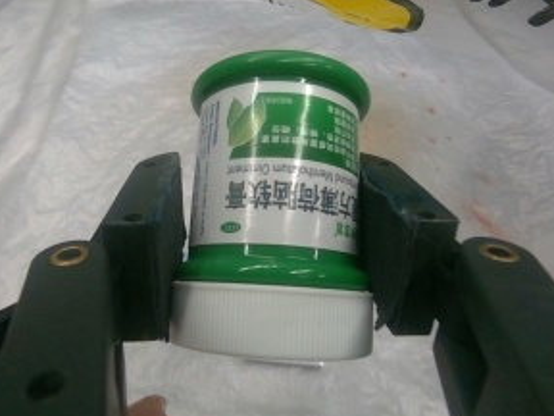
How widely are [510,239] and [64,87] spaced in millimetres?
268

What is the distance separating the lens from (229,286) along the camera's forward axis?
0.079 meters

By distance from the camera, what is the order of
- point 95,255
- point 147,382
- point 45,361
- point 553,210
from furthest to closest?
point 553,210, point 147,382, point 95,255, point 45,361

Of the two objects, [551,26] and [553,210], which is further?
[553,210]

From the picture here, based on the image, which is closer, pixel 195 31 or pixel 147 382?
pixel 147 382

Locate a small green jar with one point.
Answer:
(276, 199)

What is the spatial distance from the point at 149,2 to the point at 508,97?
276mm

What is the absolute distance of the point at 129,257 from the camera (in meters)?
0.077

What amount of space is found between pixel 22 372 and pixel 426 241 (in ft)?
0.222

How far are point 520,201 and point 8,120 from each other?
0.289 metres

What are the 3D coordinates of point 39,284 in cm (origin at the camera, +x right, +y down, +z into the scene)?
(-3.9, 1.3, 6.6)

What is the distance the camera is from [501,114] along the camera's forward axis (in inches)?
10.83

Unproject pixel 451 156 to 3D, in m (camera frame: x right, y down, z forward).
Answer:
(0.099, -0.029, 0.248)

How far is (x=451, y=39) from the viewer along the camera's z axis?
329mm

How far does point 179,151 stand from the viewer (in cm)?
23.0

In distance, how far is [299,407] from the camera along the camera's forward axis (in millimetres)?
157

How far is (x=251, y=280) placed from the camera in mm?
79

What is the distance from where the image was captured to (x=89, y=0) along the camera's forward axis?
1.081 feet
